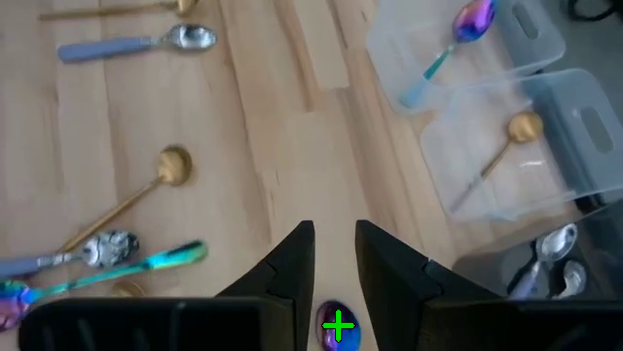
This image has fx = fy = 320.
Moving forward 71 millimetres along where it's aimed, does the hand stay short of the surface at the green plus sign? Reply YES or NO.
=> YES
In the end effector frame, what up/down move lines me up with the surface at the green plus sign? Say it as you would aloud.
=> one hundred sixty-five millimetres down
